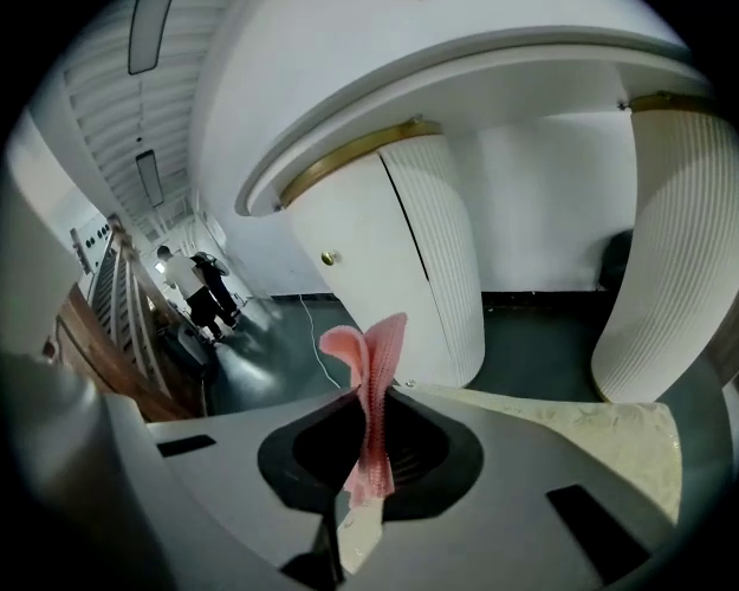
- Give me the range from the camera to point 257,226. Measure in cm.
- 145.2 cm.
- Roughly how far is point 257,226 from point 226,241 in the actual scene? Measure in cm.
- 142.7 cm.
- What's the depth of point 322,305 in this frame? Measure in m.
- 1.550 m.
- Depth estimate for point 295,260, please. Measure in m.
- 1.441 m.
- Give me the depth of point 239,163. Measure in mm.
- 1035 mm.
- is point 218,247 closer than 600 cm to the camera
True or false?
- True.
